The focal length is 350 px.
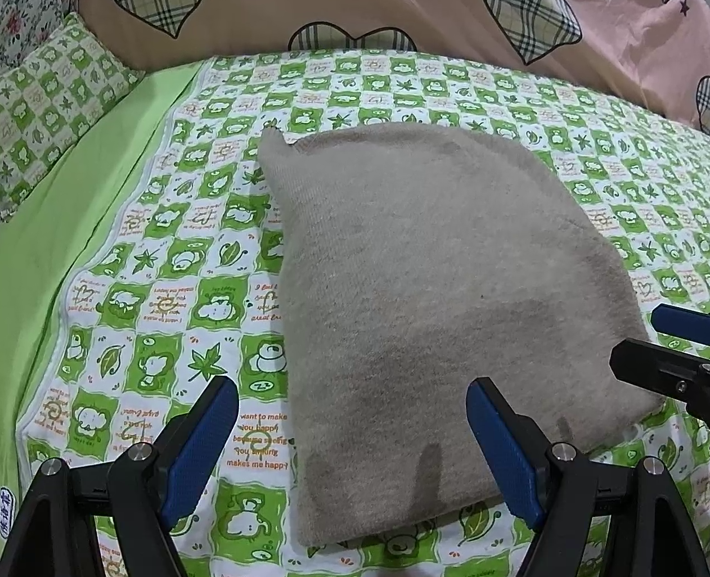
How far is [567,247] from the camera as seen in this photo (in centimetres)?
18.8

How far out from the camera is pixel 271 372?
0.205m

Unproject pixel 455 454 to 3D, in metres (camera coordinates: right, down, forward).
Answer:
(0.044, 0.073, 0.136)

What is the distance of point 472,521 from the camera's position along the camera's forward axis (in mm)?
148

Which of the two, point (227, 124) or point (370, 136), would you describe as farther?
point (227, 124)

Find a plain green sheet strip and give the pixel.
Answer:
(50, 247)

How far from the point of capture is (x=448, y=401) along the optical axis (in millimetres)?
144

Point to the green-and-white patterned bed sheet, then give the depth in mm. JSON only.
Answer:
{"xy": [145, 258], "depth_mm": 259}

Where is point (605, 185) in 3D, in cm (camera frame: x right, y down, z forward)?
(30.2, -12.4, 32.4)

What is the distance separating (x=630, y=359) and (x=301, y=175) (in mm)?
227

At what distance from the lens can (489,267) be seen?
0.176m

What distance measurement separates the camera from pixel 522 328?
0.158 meters

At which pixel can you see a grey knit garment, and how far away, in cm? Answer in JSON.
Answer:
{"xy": [432, 315], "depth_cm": 16.0}

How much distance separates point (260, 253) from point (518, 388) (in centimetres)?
20.7

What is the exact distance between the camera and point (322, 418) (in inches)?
5.84

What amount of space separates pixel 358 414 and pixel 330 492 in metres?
0.039

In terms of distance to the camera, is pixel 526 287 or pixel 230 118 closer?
pixel 526 287

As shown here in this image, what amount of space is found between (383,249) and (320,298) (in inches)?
1.67

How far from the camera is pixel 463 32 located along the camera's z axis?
1.414ft

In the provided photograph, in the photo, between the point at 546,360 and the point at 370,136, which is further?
the point at 370,136

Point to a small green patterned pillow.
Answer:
[39, 107]
